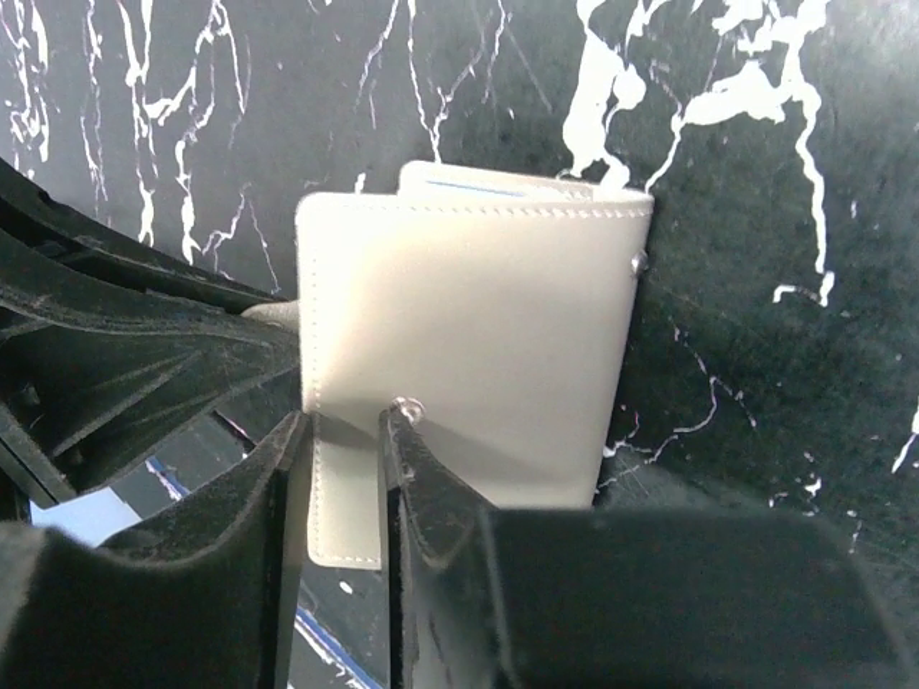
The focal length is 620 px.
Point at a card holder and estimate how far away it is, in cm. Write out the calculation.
Position in the image: (468, 273)
Edges: (301, 369), (620, 357)
Size in the image = √((620 - 301)² + (369 - 357)²) = 319 px
True size ≈ 7.8 cm
Distance = focal length · true size / size in the image = 620 · 7.8 / 319 = 15.2 cm
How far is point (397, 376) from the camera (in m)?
0.149
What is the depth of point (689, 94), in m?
0.138
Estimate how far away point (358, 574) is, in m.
0.274
